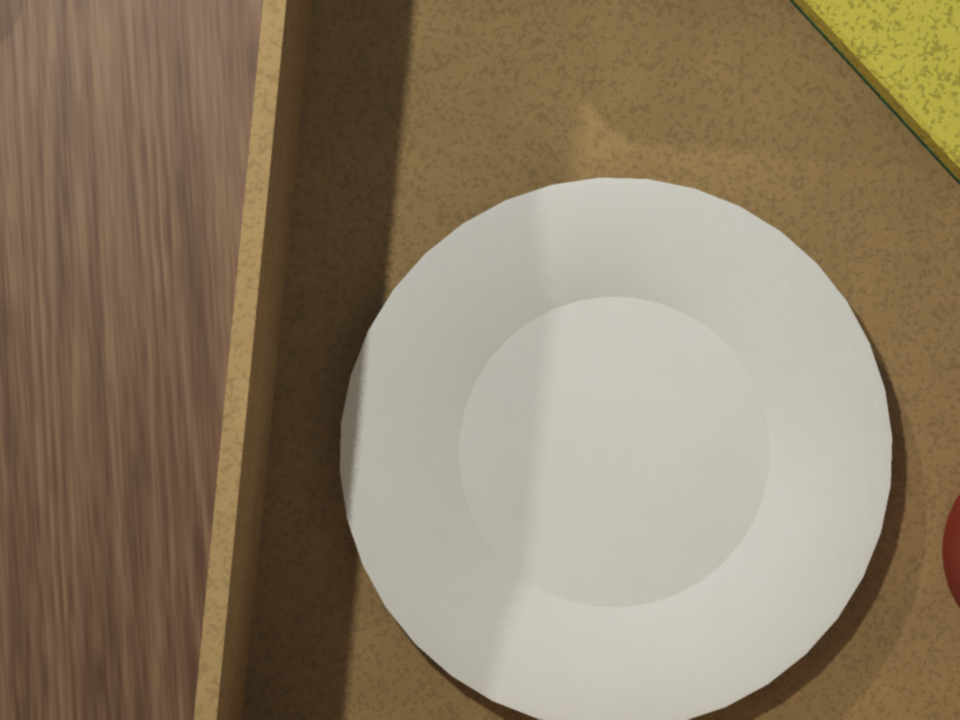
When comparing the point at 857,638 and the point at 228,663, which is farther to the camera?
the point at 857,638

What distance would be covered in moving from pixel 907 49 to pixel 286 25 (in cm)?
22.6

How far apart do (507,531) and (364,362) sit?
0.08 m

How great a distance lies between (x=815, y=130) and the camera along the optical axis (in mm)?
1005

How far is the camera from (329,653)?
3.313 feet

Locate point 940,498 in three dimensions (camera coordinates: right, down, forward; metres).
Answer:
(0.167, 0.050, 1.008)

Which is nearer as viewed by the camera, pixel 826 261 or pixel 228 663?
pixel 228 663

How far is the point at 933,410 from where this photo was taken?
1008 mm

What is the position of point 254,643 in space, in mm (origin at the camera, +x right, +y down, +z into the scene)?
(-82, 103, 1010)

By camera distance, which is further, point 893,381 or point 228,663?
point 893,381

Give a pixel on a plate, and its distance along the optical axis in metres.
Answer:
(615,452), 1.004 metres

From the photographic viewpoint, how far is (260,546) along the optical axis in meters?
1.01

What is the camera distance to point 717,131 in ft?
3.30

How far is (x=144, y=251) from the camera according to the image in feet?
3.31

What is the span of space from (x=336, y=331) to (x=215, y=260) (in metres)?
0.05

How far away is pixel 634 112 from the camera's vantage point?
1.00 meters

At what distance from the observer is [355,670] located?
1010 mm

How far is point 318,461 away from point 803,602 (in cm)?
18.2
